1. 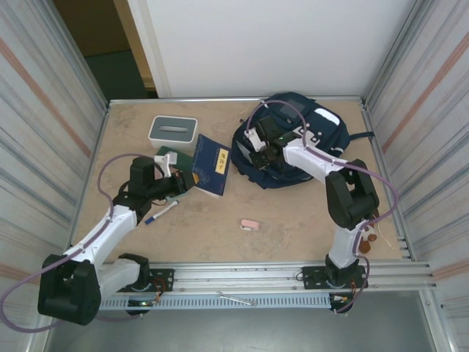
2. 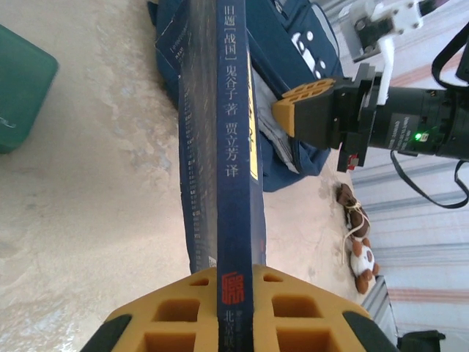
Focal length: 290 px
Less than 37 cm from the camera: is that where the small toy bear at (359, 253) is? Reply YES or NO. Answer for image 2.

NO

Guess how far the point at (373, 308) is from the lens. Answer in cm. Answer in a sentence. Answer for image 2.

That's 62.8 cm.

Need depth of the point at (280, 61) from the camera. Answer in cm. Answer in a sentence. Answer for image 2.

Its depth is about 39.1 cm.

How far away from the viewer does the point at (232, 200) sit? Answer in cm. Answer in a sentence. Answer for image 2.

The camera is 7.0 cm from the point at (232, 200).

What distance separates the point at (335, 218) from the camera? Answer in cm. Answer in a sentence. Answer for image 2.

The point at (335, 218) sits about 57.8 cm away.

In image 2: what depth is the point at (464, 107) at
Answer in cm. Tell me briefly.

Looks like 22.7 cm.

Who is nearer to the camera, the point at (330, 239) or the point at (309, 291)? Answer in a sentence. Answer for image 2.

The point at (309, 291) is in front.

